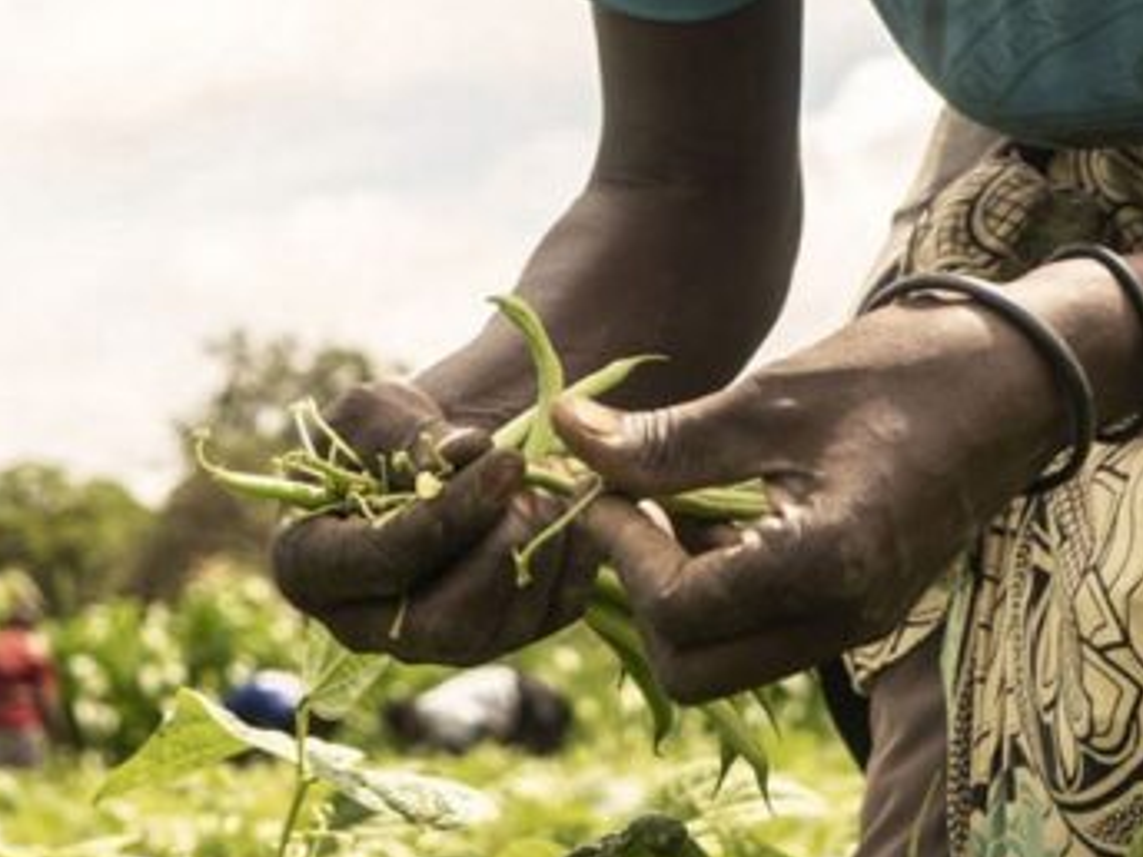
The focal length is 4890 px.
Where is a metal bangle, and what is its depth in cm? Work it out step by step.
Location: (1035, 337)
Endpoints: (932, 274), (1091, 430)
Apparent span = √((1091 − 932)² + (430 − 274)²) = 223 px
Real span ≈ 6.5 cm
Distance from the camera = focal length × real span / apparent span = 4890 × 6.5 / 223 = 142.5 cm
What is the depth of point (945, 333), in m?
1.413
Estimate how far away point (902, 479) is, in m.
1.396
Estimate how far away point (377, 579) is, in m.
1.539
